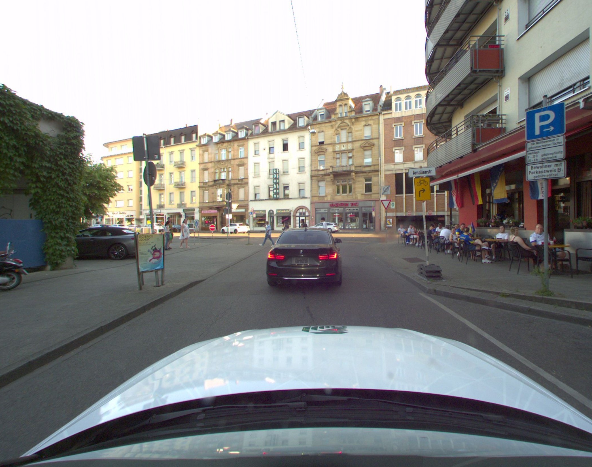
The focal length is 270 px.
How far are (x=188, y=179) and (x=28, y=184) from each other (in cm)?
4793

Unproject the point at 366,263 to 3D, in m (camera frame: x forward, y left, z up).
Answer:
(10.31, -2.74, -1.10)

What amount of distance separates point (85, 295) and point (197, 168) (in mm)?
50985

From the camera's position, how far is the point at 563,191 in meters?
8.13

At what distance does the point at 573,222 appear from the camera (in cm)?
695

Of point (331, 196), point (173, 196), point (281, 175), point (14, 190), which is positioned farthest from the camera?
point (173, 196)

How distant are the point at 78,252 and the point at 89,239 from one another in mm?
2152

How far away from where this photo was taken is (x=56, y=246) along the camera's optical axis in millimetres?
9481

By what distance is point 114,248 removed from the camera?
40.7 ft

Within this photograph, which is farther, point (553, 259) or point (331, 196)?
point (331, 196)

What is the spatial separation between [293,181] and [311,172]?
133 inches

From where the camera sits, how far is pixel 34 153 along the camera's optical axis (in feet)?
31.0

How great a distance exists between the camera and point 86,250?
12276 mm

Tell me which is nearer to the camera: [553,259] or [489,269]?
[553,259]

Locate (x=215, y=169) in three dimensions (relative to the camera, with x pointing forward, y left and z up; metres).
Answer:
(51.47, 14.43, 11.70)

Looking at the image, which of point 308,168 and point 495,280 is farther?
point 308,168

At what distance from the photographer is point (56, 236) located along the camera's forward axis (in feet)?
31.2

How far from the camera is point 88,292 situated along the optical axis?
21.4 ft

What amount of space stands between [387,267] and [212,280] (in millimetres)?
5654

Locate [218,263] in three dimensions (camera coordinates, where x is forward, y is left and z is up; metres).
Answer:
(11.36, 3.02, -1.15)

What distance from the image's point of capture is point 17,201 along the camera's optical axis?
389 inches

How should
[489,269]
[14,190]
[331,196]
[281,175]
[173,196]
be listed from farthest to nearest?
[173,196] > [281,175] > [331,196] > [14,190] > [489,269]

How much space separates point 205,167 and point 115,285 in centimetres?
4873
